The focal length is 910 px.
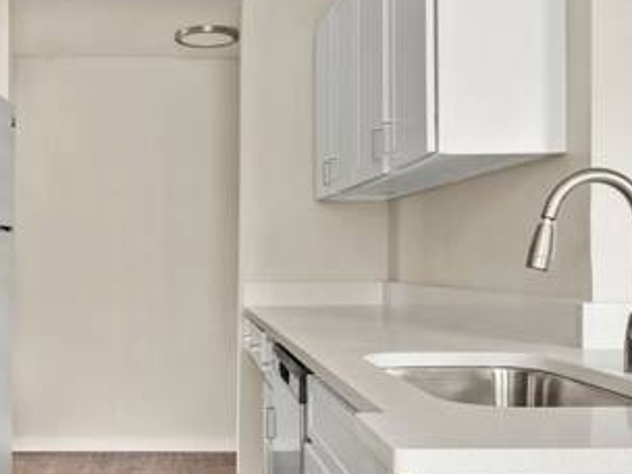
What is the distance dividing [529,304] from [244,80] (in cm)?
196

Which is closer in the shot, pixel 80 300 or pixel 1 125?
pixel 1 125

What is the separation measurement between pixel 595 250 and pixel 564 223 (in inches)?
7.0

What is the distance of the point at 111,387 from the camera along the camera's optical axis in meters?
4.92

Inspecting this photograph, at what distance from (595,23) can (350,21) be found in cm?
120

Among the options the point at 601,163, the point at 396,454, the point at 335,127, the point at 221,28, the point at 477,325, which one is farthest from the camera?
the point at 221,28

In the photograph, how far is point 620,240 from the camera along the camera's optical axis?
2.19 metres

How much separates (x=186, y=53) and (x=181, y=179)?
68 cm

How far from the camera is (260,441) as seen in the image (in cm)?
392

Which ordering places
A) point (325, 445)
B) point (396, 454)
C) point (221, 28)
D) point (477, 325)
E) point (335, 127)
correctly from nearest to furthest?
point (396, 454), point (325, 445), point (477, 325), point (335, 127), point (221, 28)

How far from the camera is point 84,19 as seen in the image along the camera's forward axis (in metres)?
4.22

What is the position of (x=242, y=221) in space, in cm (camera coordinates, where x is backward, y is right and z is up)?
(-399, -33, 7)

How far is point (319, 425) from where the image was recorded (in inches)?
72.9

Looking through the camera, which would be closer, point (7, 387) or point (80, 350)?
point (7, 387)

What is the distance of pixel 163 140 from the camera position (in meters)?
4.98

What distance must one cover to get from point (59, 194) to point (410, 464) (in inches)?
167

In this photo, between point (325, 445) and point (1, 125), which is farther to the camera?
point (1, 125)

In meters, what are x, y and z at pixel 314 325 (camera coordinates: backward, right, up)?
(-2.86, -0.01, -0.28)

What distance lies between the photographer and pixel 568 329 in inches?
87.2

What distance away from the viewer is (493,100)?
7.49 feet

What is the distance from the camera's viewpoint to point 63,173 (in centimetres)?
491

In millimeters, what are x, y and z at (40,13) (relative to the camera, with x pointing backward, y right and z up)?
(-4095, -1265, 1031)

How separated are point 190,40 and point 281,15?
747 mm
